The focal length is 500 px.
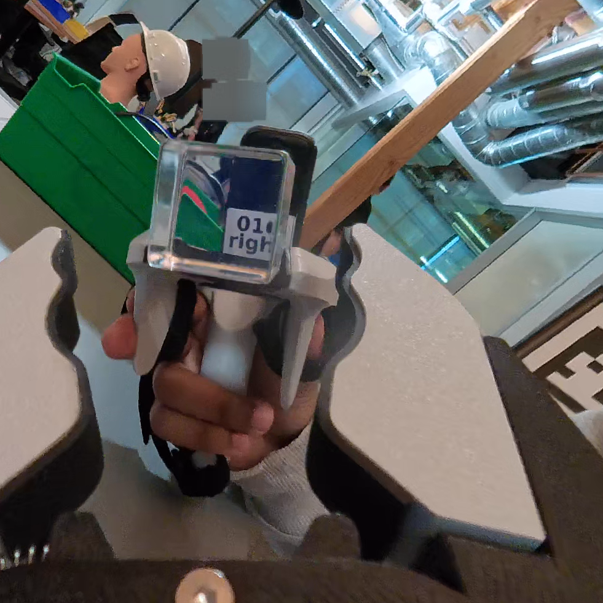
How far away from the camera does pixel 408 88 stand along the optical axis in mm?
4318

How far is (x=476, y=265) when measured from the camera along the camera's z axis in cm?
427.4

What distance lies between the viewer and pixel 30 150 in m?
0.391

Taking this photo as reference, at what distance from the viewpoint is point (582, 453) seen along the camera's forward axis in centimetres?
7.9

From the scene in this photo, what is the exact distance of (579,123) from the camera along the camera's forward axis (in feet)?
11.320

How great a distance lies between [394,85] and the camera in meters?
4.946

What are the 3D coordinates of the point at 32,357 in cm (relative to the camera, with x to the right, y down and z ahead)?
(-4.6, 0.9, 7.8)

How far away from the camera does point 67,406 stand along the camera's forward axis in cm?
7.1

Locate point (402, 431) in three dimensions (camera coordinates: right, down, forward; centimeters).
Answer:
(1.3, 1.8, 7.7)

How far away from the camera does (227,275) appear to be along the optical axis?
0.153 m

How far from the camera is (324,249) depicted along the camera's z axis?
327.0 centimetres
